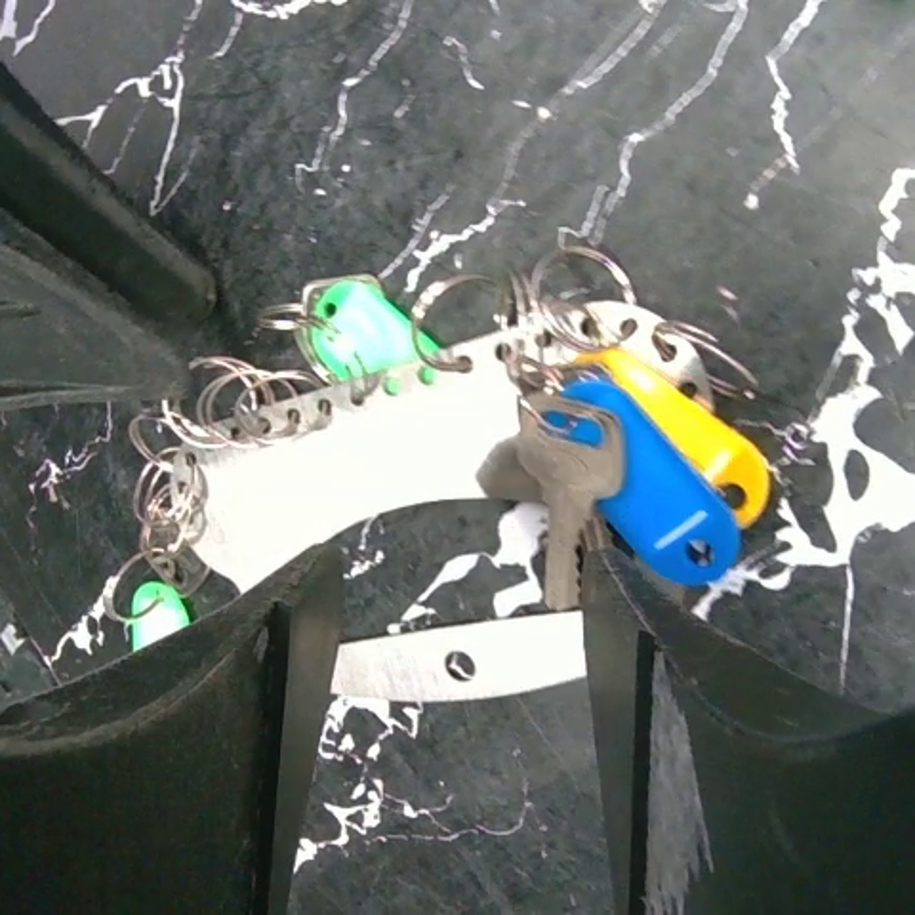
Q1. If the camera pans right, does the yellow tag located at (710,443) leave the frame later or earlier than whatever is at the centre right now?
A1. later

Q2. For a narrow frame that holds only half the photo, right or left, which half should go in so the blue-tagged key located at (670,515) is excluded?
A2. left

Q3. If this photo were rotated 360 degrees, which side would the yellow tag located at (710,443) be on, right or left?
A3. right

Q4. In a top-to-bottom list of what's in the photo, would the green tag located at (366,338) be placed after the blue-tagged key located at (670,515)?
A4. no

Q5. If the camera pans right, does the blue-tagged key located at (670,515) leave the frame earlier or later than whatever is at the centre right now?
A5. later

